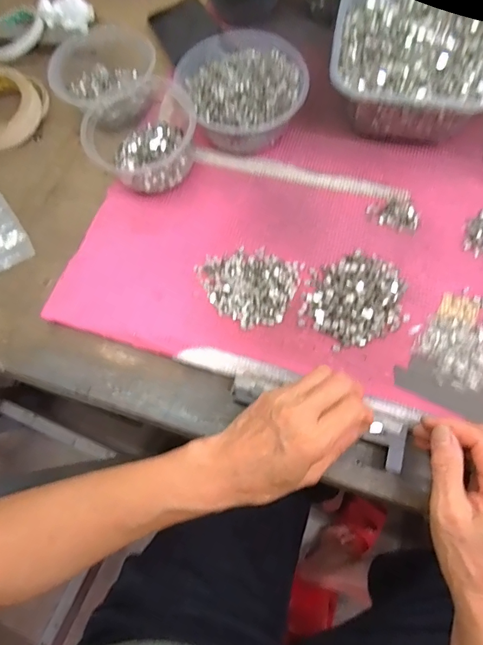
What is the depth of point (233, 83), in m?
0.435
